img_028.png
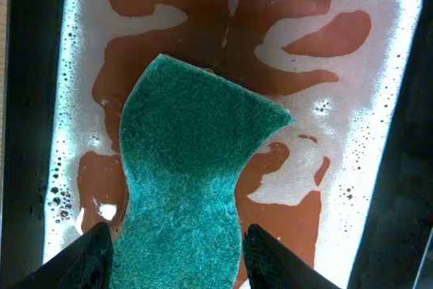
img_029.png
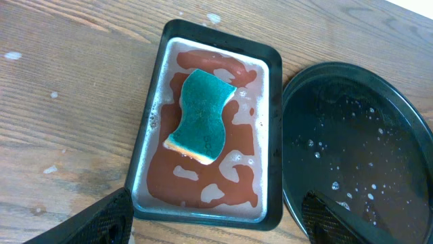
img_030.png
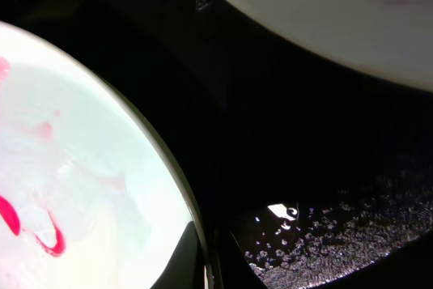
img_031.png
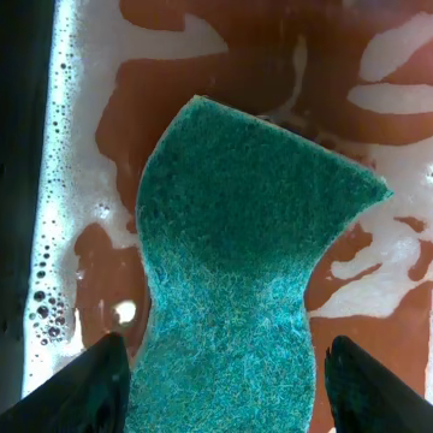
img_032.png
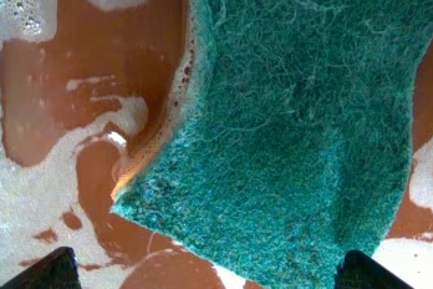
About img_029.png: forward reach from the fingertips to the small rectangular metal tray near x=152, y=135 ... 7 in
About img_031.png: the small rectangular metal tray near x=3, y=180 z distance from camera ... 4 in
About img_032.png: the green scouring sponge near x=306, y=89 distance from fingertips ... 2 in
